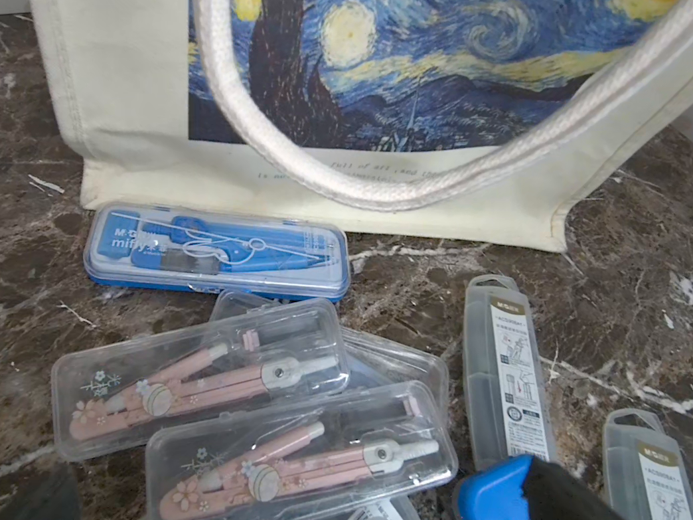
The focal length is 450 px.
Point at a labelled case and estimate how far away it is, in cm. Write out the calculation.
Position in the image: (202, 371)
Opposite edges: (53, 412), (340, 343)
Size in the image = √((340 − 53)² + (412 − 343)²) = 295 px
Actual size ≈ 13.7 cm
Depth = focal length × actual size ÷ size in the image = 450 × 13.7 ÷ 295 = 20.9 cm
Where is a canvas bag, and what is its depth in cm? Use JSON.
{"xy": [392, 36], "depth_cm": 22.8}
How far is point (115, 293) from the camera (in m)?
0.258
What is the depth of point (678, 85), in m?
0.256
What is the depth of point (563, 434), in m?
0.267
